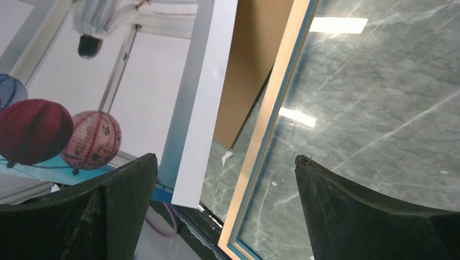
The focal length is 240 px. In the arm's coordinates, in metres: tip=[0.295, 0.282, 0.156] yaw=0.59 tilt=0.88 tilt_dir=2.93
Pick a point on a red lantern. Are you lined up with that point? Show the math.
Red lantern: pixel (91, 149)
Where the gripper would land if lowered vertically: (314, 117)
Error right in the image ≈ -0.137 m
Error up in the image ≈ -0.018 m
Image right, in the arm's axes = (cos(yaw), sin(yaw)) = (cos(0.59), sin(0.59)) = (0.831, 0.556)
Image up, in the arm's axes = (-sin(yaw), cos(yaw)) = (-0.556, 0.831)
Move = error right · image right + error up · image up = -0.137 · (0.831, 0.556) + (-0.018) · (-0.556, 0.831) = (-0.104, -0.091) m
New position = tip + move = (0.295, 0.282) + (-0.104, -0.091) = (0.191, 0.191) m
Distance to move = √((-0.104)² + (-0.091)²) = 0.138 m
Lined up (within 0.02 m)? 0.138 ≥ 0.02, so no
